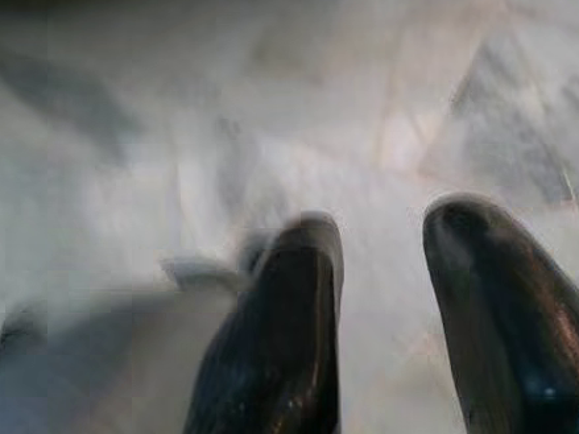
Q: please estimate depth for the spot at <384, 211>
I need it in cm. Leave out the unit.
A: 64.2
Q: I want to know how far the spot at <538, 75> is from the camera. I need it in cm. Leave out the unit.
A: 64.4
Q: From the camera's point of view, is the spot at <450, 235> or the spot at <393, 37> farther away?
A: spot at <393, 37>
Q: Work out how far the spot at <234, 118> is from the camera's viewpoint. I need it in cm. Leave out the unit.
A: 65.2
